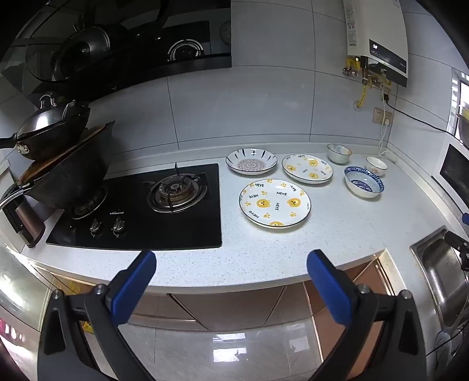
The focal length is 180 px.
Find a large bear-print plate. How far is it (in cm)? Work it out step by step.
Position in the image: (274, 202)
Edges: (238, 202), (311, 205)
Apparent size = √((311 - 238)² + (205 - 202)²) = 73 px
Physical size ≈ 20.6 cm
Distance from the camera = focal length · physical size / apparent size = 180 · 20.6 / 73 = 50.8 cm
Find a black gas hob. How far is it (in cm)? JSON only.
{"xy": [137, 208], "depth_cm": 52.7}
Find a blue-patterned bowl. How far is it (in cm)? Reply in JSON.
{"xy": [363, 182], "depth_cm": 56.2}
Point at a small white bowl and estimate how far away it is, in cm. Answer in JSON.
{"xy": [376, 165], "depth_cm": 62.5}
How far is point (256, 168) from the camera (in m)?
0.672
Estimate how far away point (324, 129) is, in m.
0.719
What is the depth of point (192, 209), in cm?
51.3
